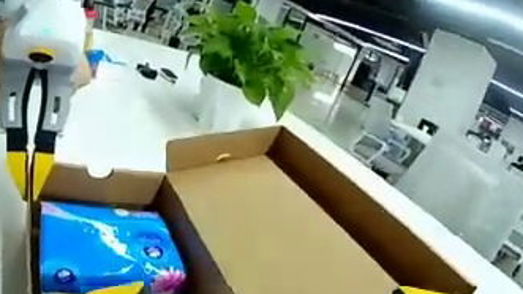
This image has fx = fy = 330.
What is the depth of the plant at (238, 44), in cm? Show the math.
Real span ≈ 33.2 cm
Endpoints: (195, 17), (305, 86)
Span in the image = √((305 - 195)² + (86 - 17)²) = 130 px
Distance from the camera = focal length × real span / span in the image = 330 × 33.2 / 130 = 84.3 cm
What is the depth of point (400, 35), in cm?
445.6
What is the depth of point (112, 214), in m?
0.307
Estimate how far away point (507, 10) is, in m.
2.593
